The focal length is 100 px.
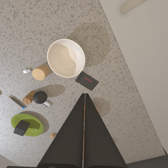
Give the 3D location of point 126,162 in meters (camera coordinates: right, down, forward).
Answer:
(0.293, 0.535, 0.665)

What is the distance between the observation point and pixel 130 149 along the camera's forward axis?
0.600 meters

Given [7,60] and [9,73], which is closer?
[7,60]

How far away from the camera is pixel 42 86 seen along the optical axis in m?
0.429

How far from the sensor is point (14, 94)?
0.456m

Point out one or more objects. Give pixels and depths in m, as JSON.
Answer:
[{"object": "bowl", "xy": [66, 58], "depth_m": 0.364}, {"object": "cylinder", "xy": [41, 72], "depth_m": 0.348}, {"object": "ball", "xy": [40, 97], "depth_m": 0.395}, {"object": "marker", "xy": [17, 102], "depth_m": 0.465}, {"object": "card", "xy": [86, 81], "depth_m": 0.406}, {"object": "plug", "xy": [26, 71], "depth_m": 0.391}]

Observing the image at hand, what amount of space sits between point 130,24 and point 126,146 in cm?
117.4

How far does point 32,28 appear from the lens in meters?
0.329

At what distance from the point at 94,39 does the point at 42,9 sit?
18.7 centimetres

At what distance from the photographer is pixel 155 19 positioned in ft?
3.420

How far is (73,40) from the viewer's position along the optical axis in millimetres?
339

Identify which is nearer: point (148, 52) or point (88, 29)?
point (88, 29)

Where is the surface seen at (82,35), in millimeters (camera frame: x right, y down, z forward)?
(-5, -165, 331)

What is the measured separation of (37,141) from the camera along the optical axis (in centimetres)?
61.0

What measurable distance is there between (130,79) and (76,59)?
229 millimetres

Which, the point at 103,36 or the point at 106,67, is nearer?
the point at 103,36

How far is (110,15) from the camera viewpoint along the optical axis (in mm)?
1048

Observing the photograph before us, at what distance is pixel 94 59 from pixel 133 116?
344 mm
